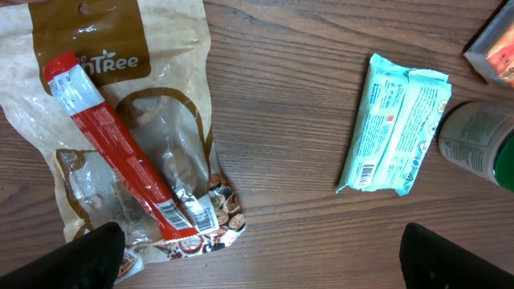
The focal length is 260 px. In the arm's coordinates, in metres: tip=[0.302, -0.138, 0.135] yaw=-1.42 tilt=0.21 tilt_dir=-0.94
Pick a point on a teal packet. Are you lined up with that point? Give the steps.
Teal packet: pixel (407, 92)
Where the gripper would land: (225, 126)
Gap right in the image ≈ 0.151 m
Gap up in the image ≈ 0.032 m
Image right, in the arm's axes = (cos(yaw), sin(yaw)) = (cos(-1.42), sin(-1.42)) = (0.150, -0.989)
Image up, in the arm's axes = (-sin(yaw), cos(yaw)) = (0.989, 0.150)
Move = gap right * image right + gap up * image up = 0.151 * (0.150, -0.989) + 0.032 * (0.989, 0.150) = (0.054, -0.145) m
New position = tip + move = (0.302, -0.138) + (0.054, -0.145) = (0.356, -0.283) m
Distance to move = sqrt(0.054^2 + (-0.145)^2) = 0.155 m
Lined up (within 0.02 m)? 0.155 >= 0.02, so no
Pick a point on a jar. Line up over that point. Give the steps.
Jar: pixel (477, 131)
Where the gripper would land: (225, 126)
Gap right in the image ≈ 0.219 m
Gap up in the image ≈ -0.002 m
Image right, in the arm's axes = (cos(yaw), sin(yaw)) = (cos(-1.42), sin(-1.42)) = (0.150, -0.989)
Image up, in the arm's axes = (-sin(yaw), cos(yaw)) = (0.989, 0.150)
Move = gap right * image right + gap up * image up = 0.219 * (0.150, -0.989) + (-0.002) * (0.989, 0.150) = (0.031, -0.217) m
New position = tip + move = (0.302, -0.138) + (0.031, -0.217) = (0.333, -0.355) m
Distance to move = sqrt(0.031^2 + (-0.217)^2) = 0.219 m
Lined up to begin with (within 0.02 m)? 0.219 >= 0.02, so no
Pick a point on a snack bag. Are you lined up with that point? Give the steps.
Snack bag: pixel (138, 40)
Where the gripper would land: (225, 126)
Gap right in the image ≈ -0.058 m
Gap up in the image ≈ 0.070 m
Image right, in the arm's axes = (cos(yaw), sin(yaw)) = (cos(-1.42), sin(-1.42)) = (0.150, -0.989)
Image up, in the arm's axes = (-sin(yaw), cos(yaw)) = (0.989, 0.150)
Move = gap right * image right + gap up * image up = -0.058 * (0.150, -0.989) + 0.070 * (0.989, 0.150) = (0.061, 0.068) m
New position = tip + move = (0.302, -0.138) + (0.061, 0.068) = (0.363, -0.070) m
Distance to move = sqrt(0.061^2 + 0.068^2) = 0.091 m
Lined up (within 0.02 m)? 0.091 >= 0.02, so no
